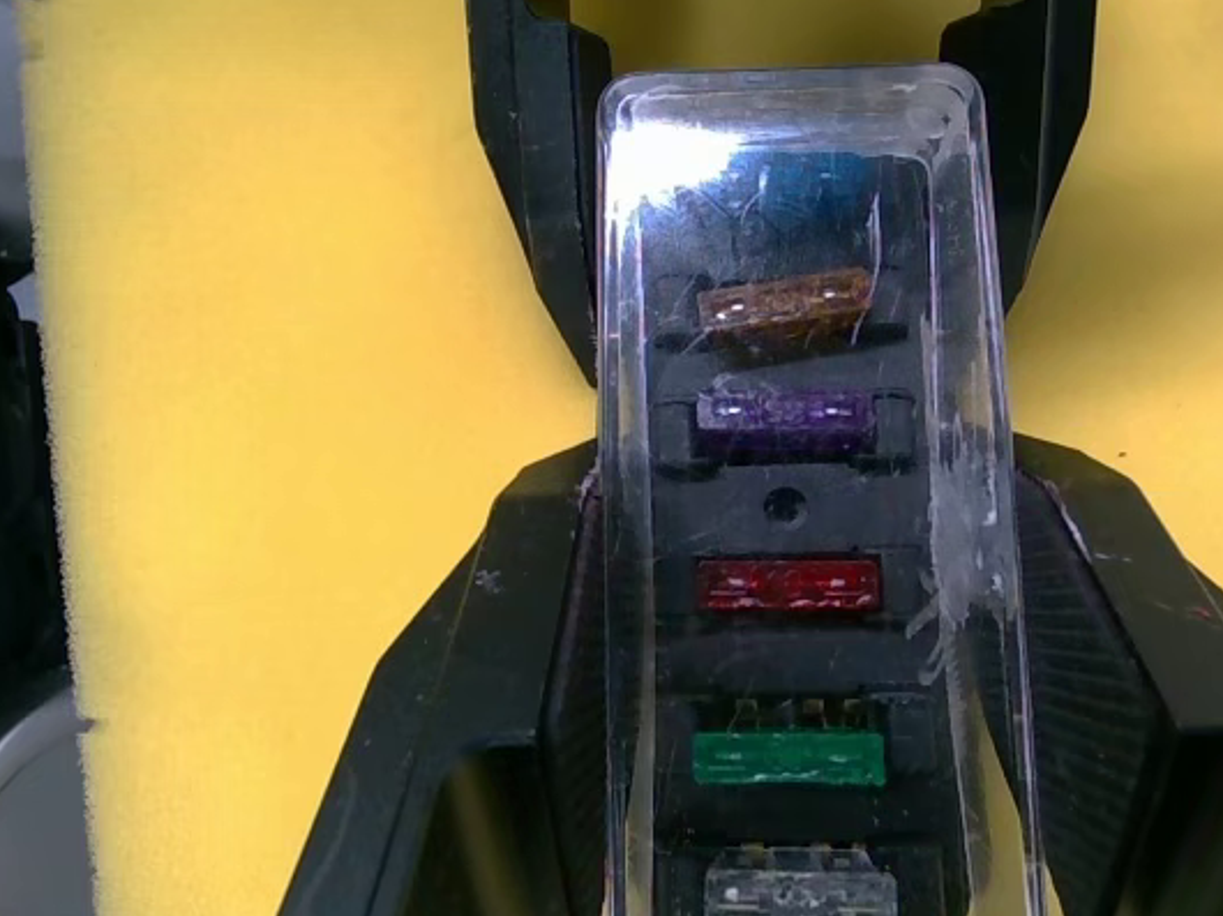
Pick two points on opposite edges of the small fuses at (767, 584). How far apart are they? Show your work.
Actual size ≈ 1.7 cm
Endpoints: (698, 584), (880, 584)
Size in pixels = 880 - 698 = 182 px
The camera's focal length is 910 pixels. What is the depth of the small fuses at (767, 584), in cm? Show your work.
Distance = focal length × actual size / size in pixels = 910 × 1.7 / 182 = 8.5 cm
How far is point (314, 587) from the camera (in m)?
0.133
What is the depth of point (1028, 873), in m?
0.079
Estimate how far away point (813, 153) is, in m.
0.091
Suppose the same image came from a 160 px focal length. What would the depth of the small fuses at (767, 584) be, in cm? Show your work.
Distance = focal length × actual size / size in pixels = 160 × 1.7 / 182 = 1.5 cm
